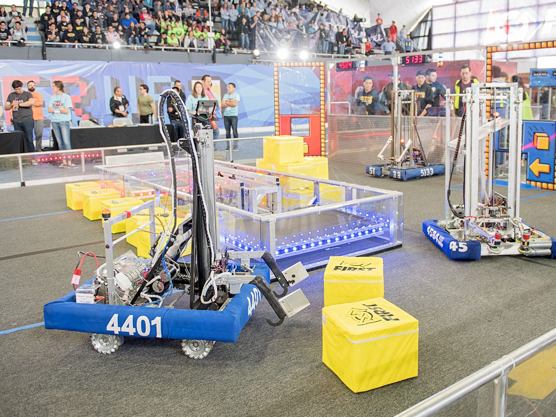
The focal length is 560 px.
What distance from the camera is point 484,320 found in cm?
415

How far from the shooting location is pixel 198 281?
4.19 metres

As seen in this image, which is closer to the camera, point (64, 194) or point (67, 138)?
point (64, 194)

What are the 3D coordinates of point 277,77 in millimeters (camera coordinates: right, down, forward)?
(-3, -3085, 13278)

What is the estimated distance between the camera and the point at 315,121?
1309cm

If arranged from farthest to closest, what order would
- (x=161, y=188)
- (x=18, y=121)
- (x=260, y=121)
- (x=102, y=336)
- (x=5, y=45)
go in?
(x=260, y=121), (x=5, y=45), (x=18, y=121), (x=161, y=188), (x=102, y=336)

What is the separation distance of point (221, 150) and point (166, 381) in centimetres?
906

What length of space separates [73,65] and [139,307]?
1319 centimetres

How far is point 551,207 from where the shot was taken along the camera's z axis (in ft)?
25.4

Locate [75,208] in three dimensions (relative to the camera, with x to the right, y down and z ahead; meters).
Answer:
(-3.05, 0.00, 8.72)

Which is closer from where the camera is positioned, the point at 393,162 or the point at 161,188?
the point at 161,188

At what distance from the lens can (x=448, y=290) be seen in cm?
480

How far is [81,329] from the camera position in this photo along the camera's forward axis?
152 inches

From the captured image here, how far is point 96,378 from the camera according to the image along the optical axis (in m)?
3.59

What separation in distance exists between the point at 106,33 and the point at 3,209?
934 centimetres

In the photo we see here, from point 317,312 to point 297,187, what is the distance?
318 centimetres

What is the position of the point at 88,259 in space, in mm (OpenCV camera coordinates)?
(-2043, 549, 6251)

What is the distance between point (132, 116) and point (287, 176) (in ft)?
33.6

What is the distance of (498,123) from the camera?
5.61 meters

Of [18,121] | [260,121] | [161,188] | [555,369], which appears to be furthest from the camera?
[260,121]

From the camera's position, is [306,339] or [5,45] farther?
[5,45]

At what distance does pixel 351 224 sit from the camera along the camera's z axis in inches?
238

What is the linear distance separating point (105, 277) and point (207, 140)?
1243 mm
